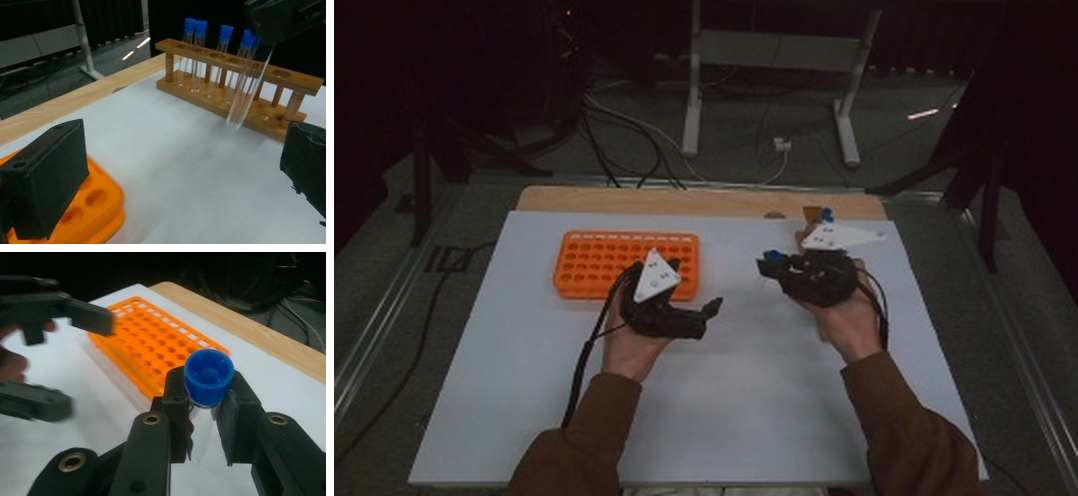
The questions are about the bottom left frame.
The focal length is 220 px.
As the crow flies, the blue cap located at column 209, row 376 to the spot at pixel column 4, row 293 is 18.5 centimetres.
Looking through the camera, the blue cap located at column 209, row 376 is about 9.3 centimetres away.
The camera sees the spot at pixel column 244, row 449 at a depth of 7.9 centimetres.
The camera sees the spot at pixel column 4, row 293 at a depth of 18.6 centimetres.
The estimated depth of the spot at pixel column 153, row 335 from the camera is 35.5 centimetres.
